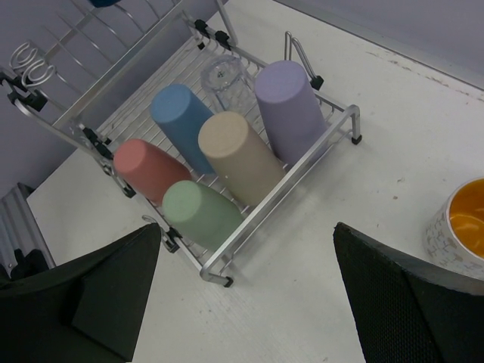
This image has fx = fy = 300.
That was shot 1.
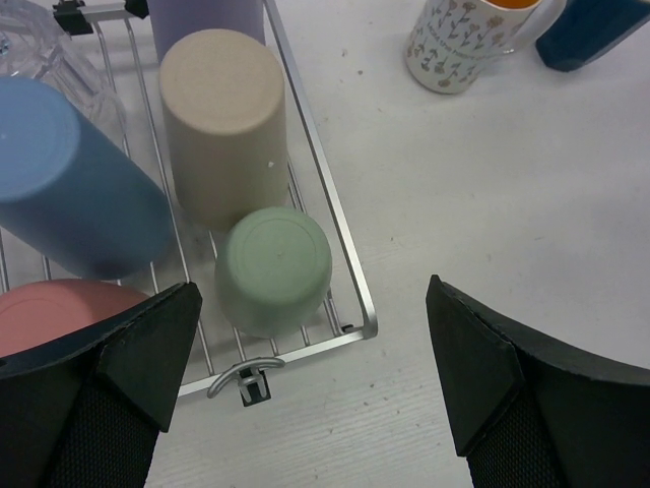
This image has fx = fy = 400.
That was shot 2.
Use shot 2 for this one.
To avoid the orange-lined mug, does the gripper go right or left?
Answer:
left
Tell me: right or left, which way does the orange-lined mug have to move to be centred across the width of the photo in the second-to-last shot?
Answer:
left
